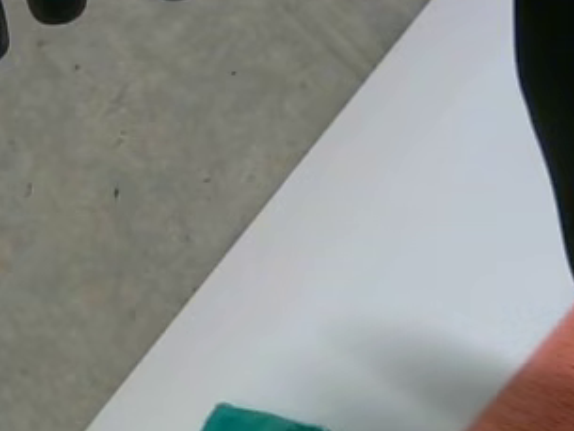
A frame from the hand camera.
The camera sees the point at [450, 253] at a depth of 33.4 cm.
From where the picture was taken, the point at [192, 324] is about 54.2 cm away.
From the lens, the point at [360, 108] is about 58.6 cm away.
